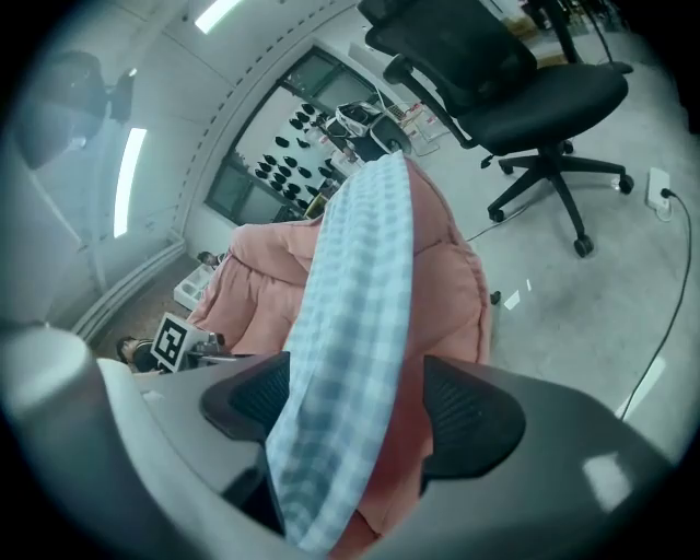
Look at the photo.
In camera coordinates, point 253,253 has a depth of 0.53 m.
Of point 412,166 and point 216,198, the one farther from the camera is point 216,198.
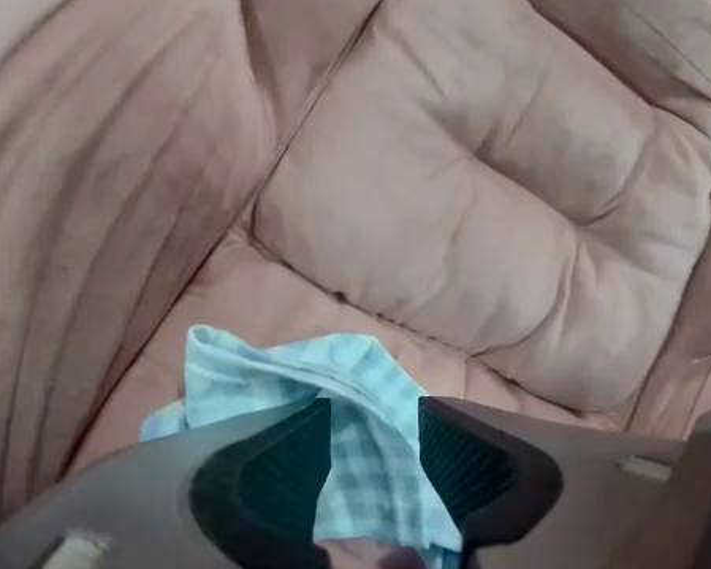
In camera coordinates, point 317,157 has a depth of 0.14 m.
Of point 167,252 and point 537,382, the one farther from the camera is point 537,382.
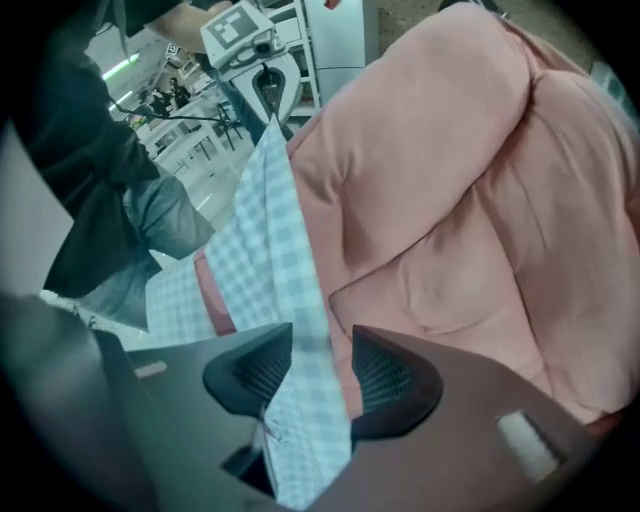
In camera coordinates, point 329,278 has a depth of 0.23 m.
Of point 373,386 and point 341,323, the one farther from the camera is point 341,323.
